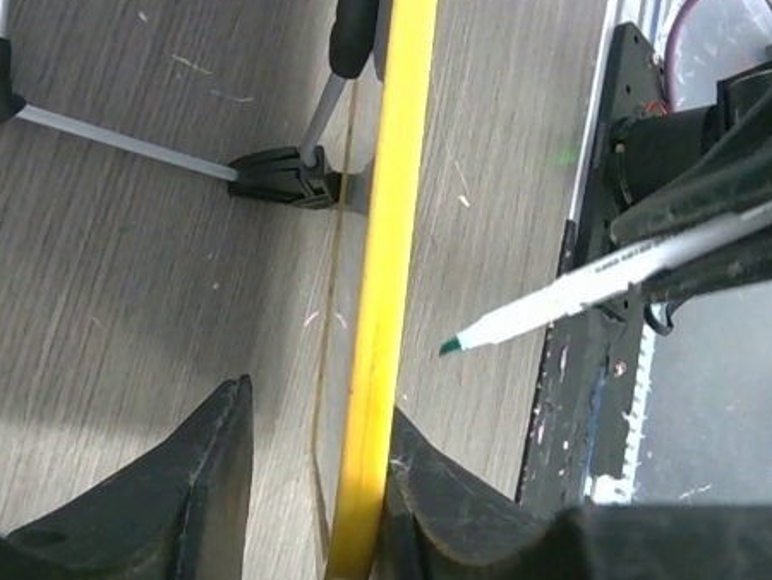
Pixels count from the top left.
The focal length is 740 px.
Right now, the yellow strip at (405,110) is 6.6 cm from the gripper tips.
